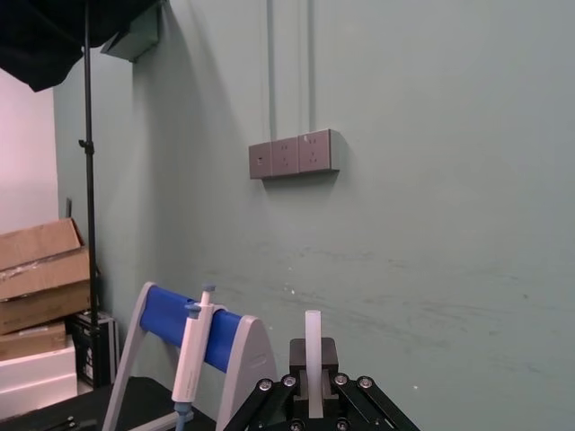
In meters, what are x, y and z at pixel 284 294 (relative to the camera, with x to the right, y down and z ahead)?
(-0.017, 0.188, 0.902)

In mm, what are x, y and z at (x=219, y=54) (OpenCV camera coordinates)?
(-214, -501, 1054)

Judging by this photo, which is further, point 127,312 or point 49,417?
point 127,312

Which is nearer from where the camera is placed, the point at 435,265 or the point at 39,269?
the point at 435,265

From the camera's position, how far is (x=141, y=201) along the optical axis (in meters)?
1.439

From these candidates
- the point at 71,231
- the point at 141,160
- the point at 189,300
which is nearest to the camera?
the point at 189,300

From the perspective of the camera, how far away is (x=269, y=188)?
3.042ft

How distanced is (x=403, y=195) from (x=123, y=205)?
1299mm

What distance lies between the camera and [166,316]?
55.3 cm

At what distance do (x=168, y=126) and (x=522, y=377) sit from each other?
1233 millimetres

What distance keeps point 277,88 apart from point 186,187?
1.615ft

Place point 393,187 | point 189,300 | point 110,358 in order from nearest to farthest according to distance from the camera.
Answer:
point 189,300
point 393,187
point 110,358

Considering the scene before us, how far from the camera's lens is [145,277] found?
1429 mm

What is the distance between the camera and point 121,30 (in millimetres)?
1200

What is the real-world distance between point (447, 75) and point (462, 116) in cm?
7.9

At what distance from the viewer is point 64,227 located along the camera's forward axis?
1.656 metres

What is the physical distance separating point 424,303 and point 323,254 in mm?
245

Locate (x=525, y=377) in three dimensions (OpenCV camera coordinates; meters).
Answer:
(0.368, 0.246, 0.551)

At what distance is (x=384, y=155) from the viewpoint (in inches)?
27.74

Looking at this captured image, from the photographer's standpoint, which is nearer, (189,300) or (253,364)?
(253,364)

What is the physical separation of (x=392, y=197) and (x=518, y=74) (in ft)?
0.926

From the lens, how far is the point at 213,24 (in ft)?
3.511

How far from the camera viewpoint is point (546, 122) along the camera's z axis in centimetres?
52.5
